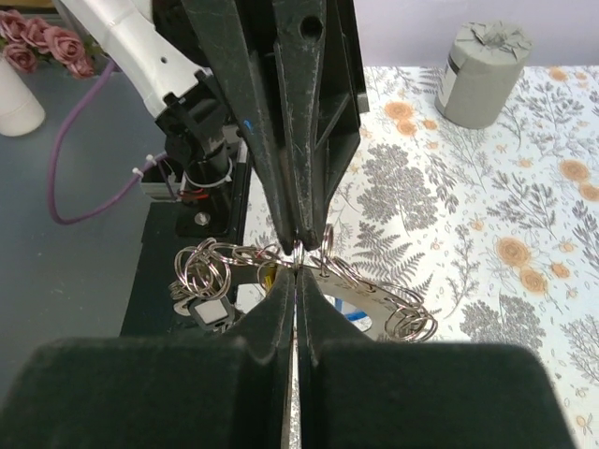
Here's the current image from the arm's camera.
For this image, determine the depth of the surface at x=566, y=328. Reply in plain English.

The estimated depth of the surface at x=566, y=328 from the camera is 40 centimetres.

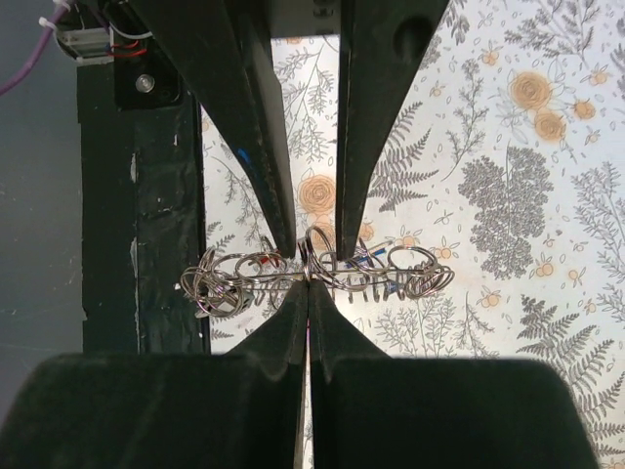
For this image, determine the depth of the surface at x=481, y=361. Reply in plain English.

The estimated depth of the surface at x=481, y=361 from the camera is 3 centimetres.

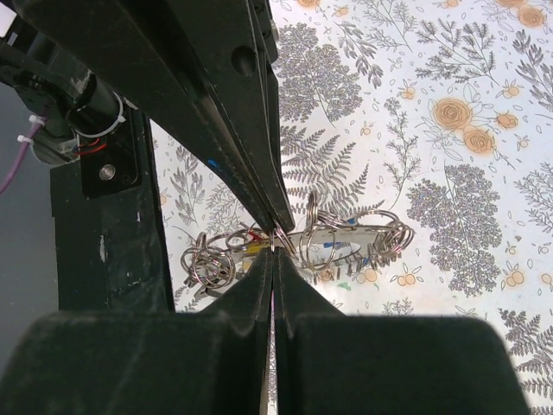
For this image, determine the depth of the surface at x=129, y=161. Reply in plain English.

The estimated depth of the surface at x=129, y=161 from the camera is 39 centimetres.

